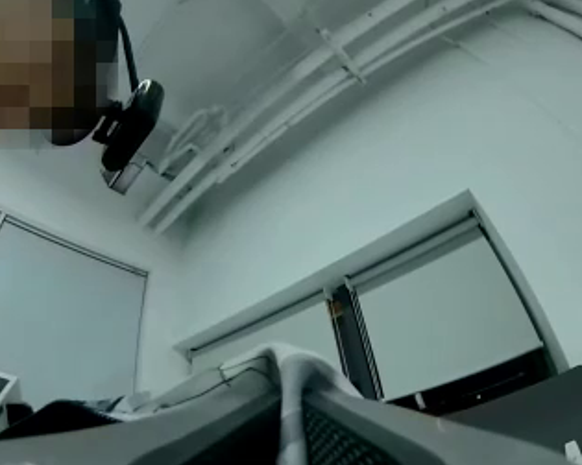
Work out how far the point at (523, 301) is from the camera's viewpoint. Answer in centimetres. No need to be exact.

The point at (523, 301) sits about 88 centimetres away.

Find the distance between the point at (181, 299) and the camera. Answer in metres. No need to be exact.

Around 2.12 metres.

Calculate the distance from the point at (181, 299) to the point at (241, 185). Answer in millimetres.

It comes to 1055 millimetres.

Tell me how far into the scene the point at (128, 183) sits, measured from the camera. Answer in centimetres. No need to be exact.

225 centimetres or so.

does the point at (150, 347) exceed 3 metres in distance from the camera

No

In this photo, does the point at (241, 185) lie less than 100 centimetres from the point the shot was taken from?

No

